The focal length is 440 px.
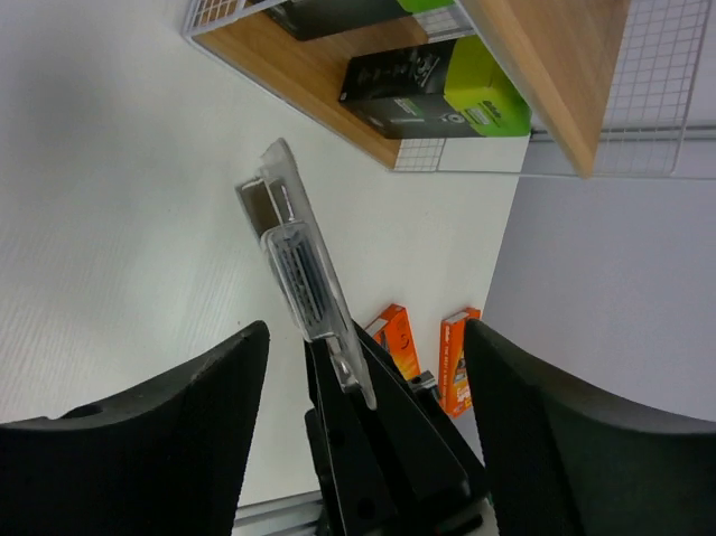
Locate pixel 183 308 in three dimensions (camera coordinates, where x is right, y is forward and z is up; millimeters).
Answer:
(-161, 405, -37)

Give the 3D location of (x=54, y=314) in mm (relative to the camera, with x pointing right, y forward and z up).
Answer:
(-228, 329, -35)

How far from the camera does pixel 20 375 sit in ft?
1.050

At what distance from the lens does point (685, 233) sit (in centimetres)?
75.0

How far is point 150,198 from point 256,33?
6.98 inches

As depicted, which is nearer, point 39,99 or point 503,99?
point 39,99

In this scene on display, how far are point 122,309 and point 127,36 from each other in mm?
214

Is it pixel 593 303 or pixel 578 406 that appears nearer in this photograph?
pixel 578 406

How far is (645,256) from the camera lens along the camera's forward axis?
30.73 inches

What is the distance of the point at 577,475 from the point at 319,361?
0.504 ft

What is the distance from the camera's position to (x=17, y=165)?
0.298 meters

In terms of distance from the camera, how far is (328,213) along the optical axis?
52.1 cm

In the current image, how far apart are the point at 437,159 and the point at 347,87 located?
230 mm

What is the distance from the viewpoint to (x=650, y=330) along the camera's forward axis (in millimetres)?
751

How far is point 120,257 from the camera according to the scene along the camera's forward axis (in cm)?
35.7

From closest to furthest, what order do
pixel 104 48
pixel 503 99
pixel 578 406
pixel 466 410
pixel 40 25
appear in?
1. pixel 578 406
2. pixel 40 25
3. pixel 104 48
4. pixel 503 99
5. pixel 466 410

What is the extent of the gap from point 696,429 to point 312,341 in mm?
180

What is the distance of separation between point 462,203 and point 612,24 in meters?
0.370

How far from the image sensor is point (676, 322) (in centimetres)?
73.0

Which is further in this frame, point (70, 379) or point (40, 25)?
point (70, 379)

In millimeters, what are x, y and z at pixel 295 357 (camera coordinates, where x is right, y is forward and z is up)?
(-74, 520, -106)

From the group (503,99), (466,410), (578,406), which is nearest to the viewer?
(578,406)

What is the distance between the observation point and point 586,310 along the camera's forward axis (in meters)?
0.822
